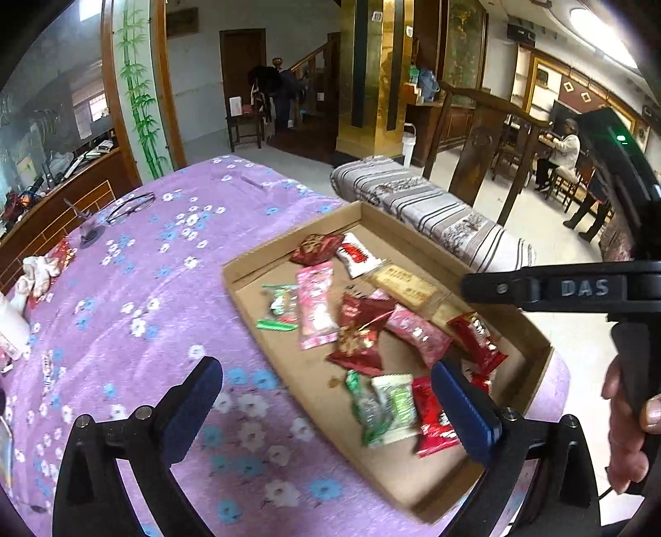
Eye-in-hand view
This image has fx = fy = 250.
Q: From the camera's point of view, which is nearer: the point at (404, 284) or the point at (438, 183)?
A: The point at (404, 284)
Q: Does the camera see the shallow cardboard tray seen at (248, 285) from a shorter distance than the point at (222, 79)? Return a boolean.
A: True
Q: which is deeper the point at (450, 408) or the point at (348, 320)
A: The point at (348, 320)
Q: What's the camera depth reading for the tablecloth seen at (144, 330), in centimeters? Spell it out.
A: Twenty-four centimetres
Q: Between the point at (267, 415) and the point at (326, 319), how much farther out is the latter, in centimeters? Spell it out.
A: Four centimetres
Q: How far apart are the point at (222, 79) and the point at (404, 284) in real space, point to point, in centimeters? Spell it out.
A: Four hundred eighty centimetres
